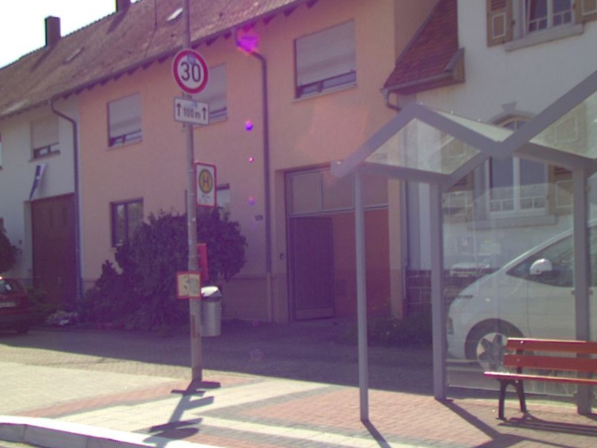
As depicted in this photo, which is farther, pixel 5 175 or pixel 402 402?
pixel 5 175

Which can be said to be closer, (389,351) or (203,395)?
(203,395)

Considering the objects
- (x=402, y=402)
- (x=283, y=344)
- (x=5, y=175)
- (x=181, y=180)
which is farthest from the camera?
(x=5, y=175)

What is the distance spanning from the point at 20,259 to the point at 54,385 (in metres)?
17.3

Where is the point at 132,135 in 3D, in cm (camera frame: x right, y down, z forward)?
(-469, -240, 2202)

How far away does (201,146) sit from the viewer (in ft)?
64.4

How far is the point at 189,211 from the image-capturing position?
20132mm

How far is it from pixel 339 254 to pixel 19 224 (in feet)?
43.0

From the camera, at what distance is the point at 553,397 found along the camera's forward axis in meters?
8.31

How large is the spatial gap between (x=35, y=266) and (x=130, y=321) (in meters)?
9.76

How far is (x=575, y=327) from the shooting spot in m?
8.99

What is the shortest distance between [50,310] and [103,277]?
2.85 meters

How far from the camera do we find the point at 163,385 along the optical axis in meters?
10.1

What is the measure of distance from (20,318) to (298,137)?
25.3ft

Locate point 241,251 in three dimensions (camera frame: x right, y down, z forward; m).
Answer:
(-1.25, 0.58, 16.78)

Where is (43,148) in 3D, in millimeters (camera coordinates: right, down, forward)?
(-8509, -2427, 25845)

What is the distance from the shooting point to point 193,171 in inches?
782

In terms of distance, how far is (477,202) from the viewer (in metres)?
14.2

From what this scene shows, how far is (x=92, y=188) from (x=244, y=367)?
43.0 feet

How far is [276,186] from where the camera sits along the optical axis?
17878 mm

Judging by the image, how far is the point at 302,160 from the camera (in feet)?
56.3

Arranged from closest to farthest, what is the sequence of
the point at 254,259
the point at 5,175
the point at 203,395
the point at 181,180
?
the point at 203,395 < the point at 254,259 < the point at 181,180 < the point at 5,175

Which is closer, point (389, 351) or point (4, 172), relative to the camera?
point (389, 351)
